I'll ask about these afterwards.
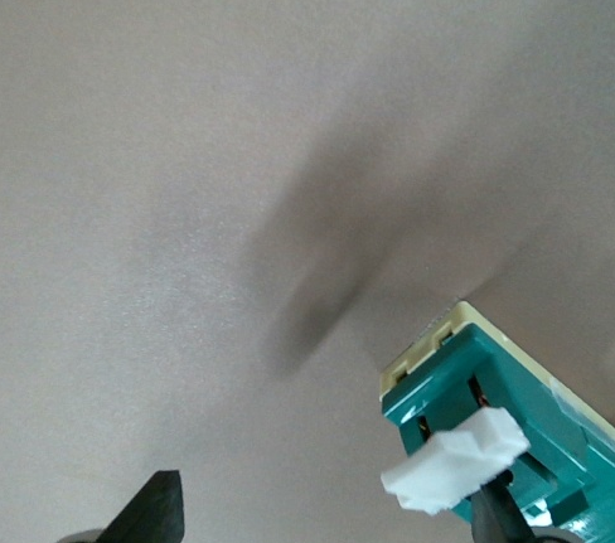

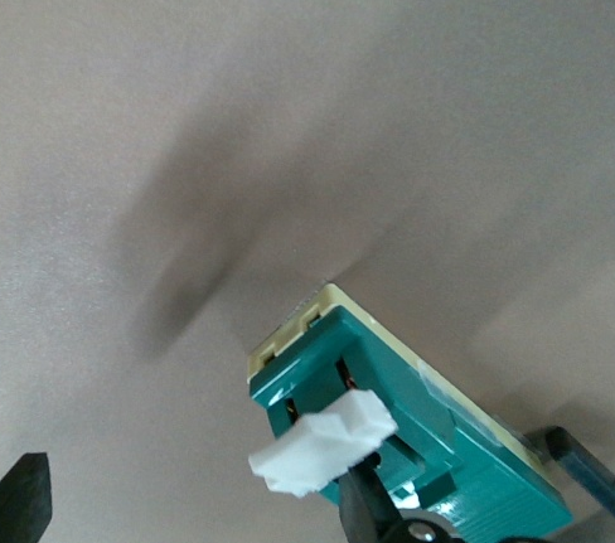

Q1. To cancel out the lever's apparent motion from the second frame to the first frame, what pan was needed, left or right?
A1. right

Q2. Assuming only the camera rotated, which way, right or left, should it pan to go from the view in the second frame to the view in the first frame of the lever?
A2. left

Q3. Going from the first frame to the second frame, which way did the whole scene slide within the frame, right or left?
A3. left

